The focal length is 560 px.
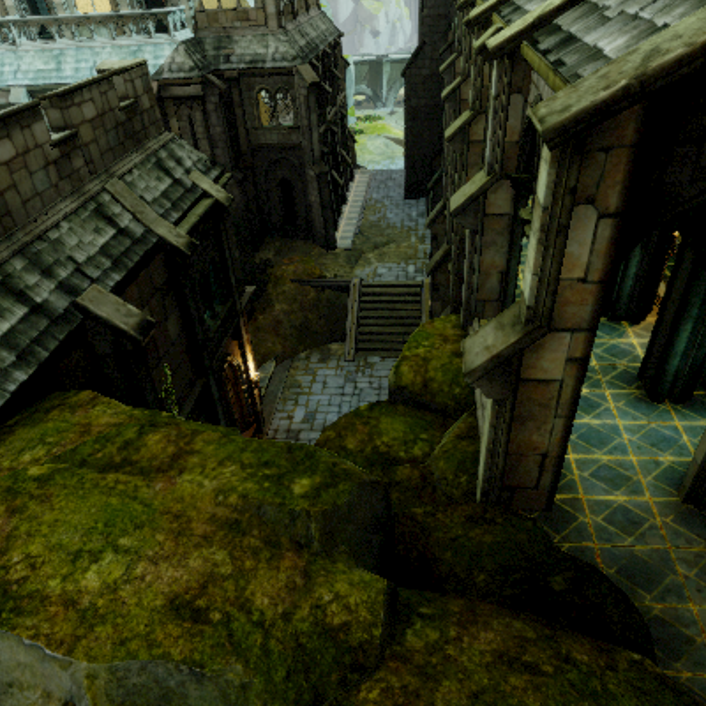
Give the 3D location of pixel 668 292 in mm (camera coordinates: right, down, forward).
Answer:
(5591, -999, 10216)

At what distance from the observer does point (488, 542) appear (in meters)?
7.21

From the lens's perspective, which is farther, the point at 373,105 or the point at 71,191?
the point at 373,105

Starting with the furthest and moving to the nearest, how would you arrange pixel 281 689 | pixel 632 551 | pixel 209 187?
pixel 209 187 → pixel 632 551 → pixel 281 689

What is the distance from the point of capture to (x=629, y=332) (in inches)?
501

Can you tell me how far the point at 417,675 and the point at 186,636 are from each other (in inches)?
76.1

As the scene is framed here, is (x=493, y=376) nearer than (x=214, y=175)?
Yes

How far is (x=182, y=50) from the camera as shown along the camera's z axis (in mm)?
29674

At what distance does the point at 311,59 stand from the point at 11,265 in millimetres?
25576

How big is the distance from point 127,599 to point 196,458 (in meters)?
1.90

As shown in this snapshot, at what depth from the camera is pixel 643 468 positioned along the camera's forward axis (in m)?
9.11

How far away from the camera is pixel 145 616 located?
14.6ft

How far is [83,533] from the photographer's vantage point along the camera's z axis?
5180 mm

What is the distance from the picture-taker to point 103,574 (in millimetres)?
4792

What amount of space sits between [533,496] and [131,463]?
5.70 metres

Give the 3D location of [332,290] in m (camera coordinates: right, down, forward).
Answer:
(-1.08, -3.16, 31.62)

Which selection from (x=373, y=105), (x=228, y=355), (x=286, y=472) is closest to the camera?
(x=286, y=472)

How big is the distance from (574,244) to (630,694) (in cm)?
441

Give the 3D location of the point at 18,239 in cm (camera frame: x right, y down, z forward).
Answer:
(-672, -218, 1189)

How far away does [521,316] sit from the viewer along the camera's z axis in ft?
23.5

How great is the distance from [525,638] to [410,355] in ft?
27.6

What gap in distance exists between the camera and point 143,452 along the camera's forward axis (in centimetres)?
640

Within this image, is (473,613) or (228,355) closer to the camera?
(473,613)
